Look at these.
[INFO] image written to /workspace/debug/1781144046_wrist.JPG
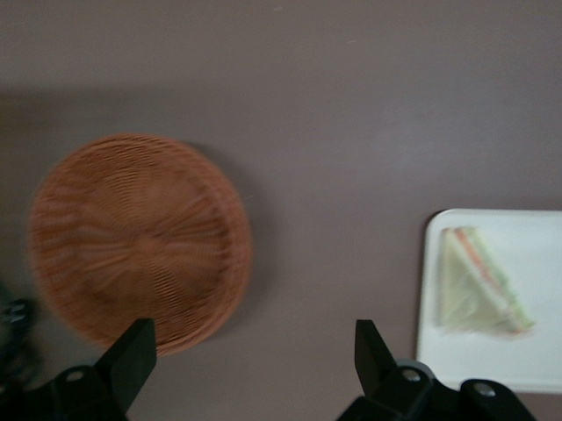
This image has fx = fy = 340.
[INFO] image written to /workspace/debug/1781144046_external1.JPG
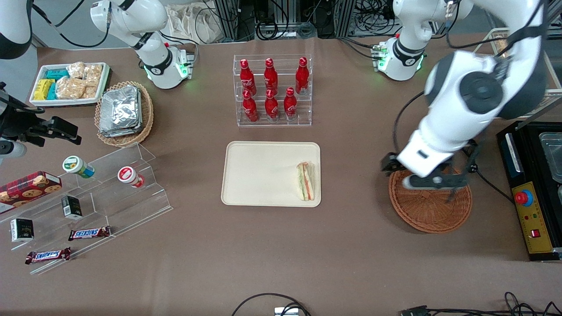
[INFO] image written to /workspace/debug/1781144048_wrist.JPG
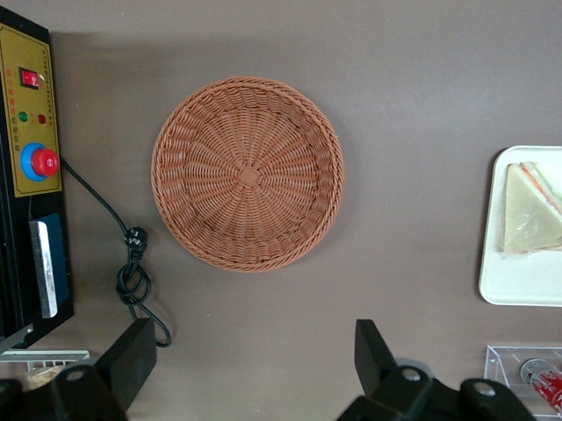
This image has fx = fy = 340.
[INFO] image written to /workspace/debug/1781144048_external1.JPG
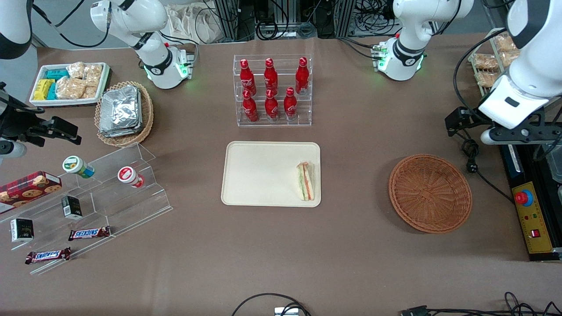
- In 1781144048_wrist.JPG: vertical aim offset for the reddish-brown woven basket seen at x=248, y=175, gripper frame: Up: 50 millimeters
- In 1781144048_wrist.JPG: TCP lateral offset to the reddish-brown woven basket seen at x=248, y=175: Left: 43 millimeters
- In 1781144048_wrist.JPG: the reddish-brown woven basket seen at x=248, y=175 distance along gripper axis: 405 millimeters
